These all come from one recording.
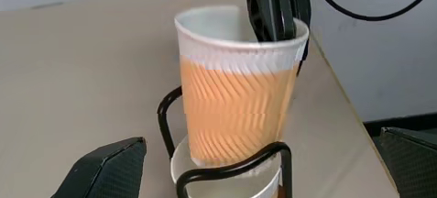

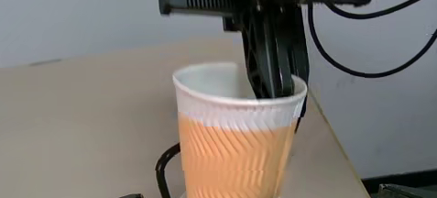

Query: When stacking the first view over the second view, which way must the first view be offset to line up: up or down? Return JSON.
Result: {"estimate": "down"}
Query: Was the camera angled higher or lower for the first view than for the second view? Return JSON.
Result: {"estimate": "lower"}
